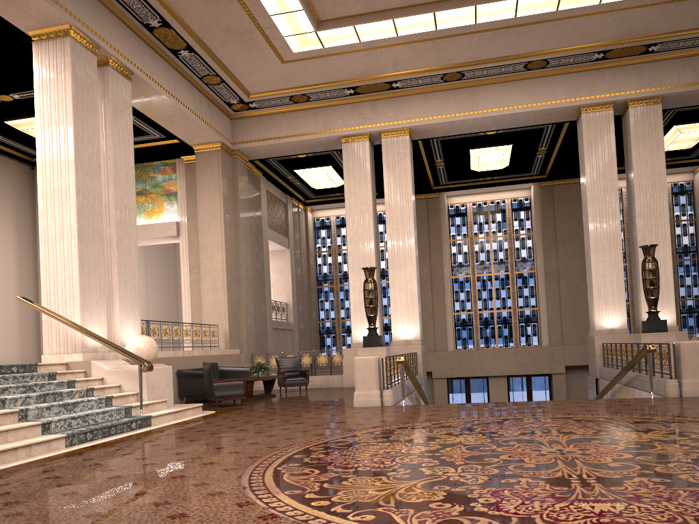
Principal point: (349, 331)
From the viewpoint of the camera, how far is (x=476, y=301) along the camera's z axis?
21731 mm

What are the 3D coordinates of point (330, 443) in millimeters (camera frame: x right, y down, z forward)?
(-192, 1145, 6137)

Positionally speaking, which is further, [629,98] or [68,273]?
[629,98]

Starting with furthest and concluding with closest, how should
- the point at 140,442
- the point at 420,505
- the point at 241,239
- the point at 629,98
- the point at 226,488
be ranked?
the point at 241,239 > the point at 629,98 > the point at 140,442 > the point at 226,488 > the point at 420,505

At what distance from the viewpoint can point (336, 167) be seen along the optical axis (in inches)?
723

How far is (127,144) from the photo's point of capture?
11.1m

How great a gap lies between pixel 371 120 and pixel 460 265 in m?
8.23

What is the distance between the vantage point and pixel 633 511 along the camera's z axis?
3.23 metres

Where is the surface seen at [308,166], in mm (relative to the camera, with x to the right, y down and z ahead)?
(-1222, -4961, 18089)

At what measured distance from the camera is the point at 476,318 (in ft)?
71.3

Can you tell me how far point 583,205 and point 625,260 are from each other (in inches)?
289

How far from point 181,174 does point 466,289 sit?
10.8 meters

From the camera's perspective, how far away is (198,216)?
15367 mm

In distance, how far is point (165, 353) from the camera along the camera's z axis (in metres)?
12.0

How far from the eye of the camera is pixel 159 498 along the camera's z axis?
4050 mm

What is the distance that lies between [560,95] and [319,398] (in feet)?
29.8

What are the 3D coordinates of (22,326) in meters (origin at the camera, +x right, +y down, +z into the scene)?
(-8.66, -0.12, 15.94)

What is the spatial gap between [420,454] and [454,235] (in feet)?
57.8

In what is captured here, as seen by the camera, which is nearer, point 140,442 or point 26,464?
point 26,464

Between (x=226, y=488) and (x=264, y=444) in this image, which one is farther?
(x=264, y=444)

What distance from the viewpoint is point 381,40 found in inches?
492

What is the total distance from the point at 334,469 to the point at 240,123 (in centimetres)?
1304

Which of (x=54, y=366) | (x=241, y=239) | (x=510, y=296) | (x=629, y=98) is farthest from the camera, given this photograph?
(x=510, y=296)
